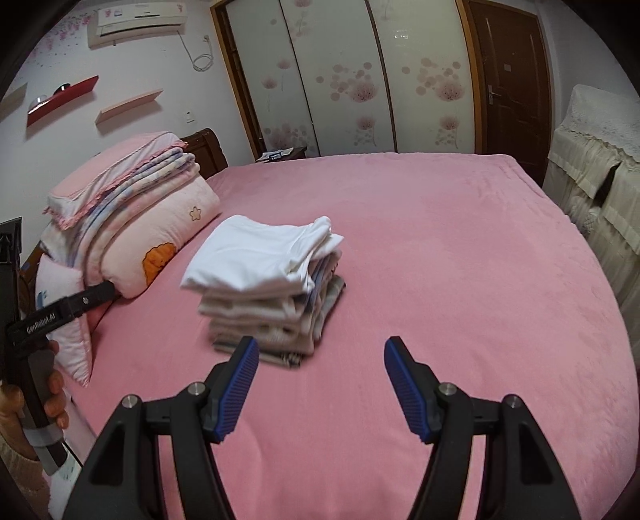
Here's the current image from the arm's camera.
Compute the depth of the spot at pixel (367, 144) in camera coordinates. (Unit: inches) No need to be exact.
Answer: 74
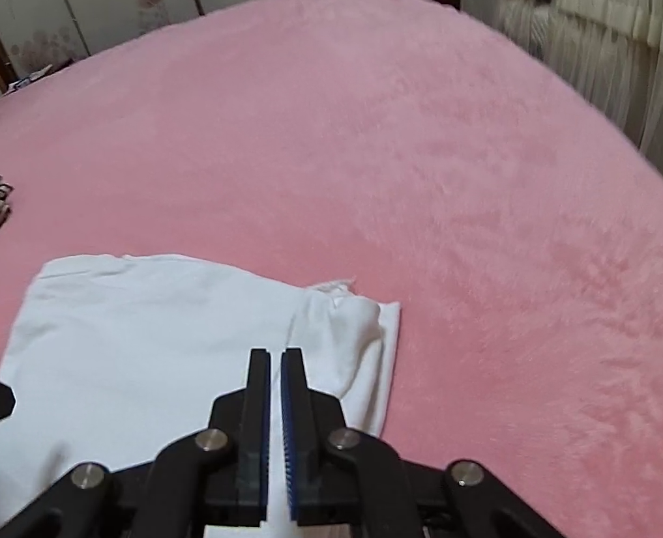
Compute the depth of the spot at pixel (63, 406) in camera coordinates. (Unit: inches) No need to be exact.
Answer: 8
